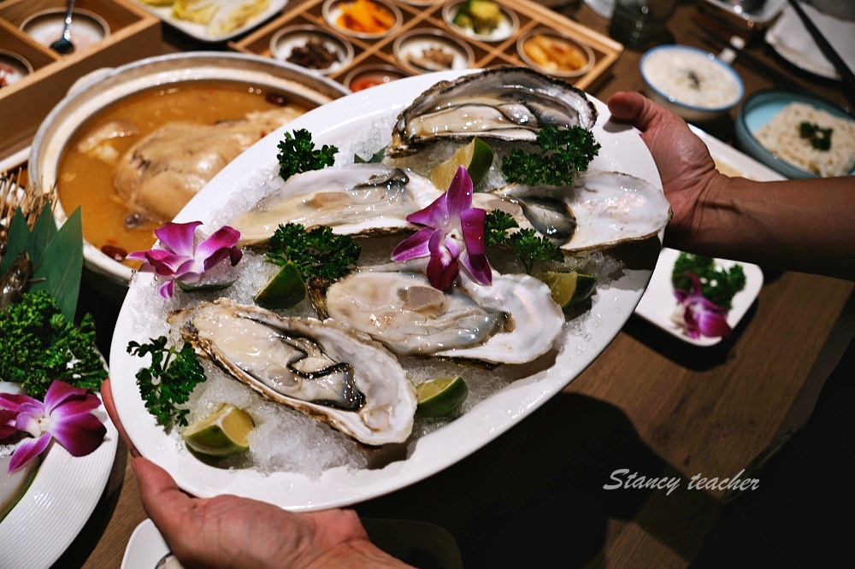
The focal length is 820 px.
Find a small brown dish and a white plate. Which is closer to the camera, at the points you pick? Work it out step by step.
Small brown dish: pixel (56, 21), depth ≈ 82.9 cm
White plate: pixel (435, 442), depth ≈ 44.3 cm
Comparison: 44.3 < 82.9
Closer to the camera: white plate
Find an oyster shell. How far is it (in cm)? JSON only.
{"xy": [306, 366], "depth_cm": 46.7}
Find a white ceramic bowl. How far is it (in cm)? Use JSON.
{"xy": [146, 79], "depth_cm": 77.2}
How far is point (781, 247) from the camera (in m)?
0.56
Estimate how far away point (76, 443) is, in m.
0.53
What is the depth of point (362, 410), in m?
0.45
